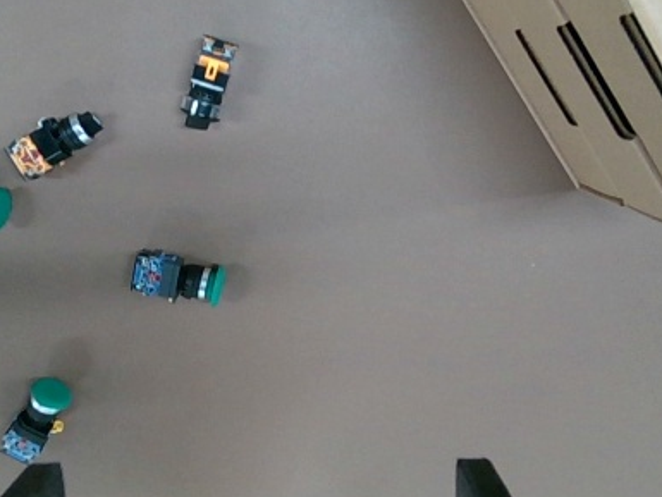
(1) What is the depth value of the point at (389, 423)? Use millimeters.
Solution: It's 668 mm away.
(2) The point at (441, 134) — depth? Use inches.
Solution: About 23.4 in.
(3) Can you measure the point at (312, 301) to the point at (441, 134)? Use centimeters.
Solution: The distance is about 19.3 cm.
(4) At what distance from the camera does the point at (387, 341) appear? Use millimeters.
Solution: The point at (387, 341) sits about 644 mm away.
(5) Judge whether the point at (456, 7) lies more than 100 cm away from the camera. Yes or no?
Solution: No
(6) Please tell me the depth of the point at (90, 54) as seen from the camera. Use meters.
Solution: 0.549 m.
